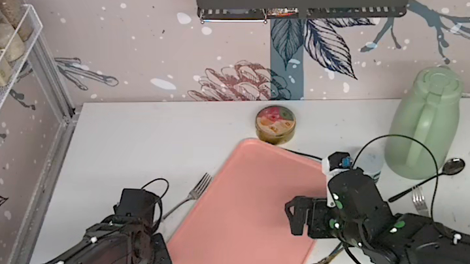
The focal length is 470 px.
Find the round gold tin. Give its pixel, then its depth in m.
(276, 124), 1.152 m
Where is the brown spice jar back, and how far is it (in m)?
(9, 3), 0.863 m
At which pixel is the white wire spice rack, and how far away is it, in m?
(35, 20), 0.935 m
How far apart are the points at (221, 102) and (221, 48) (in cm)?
15.6
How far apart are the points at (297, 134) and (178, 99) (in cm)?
33.7
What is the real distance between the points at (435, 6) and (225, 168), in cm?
61.3
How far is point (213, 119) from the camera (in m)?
1.219
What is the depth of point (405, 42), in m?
1.181
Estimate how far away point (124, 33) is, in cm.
112.6
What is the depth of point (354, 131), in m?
1.186
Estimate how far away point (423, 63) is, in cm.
122.5
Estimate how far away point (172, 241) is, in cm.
98.7
